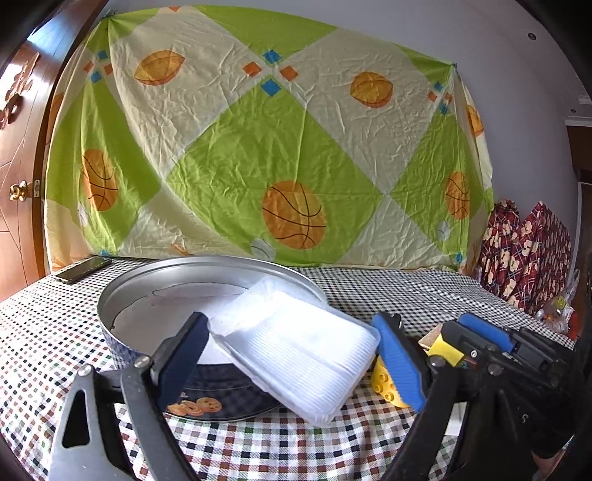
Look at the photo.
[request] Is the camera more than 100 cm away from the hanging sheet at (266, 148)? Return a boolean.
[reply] false
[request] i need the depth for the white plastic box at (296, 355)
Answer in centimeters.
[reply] 9.6 cm
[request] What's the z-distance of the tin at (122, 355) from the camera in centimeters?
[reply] 12.5 cm
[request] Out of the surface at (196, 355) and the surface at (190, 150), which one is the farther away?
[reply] the surface at (190, 150)
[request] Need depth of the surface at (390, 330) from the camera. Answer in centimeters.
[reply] 9.3 cm
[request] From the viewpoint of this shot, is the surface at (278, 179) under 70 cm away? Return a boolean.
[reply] true
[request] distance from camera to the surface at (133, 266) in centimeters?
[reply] 45.4 cm
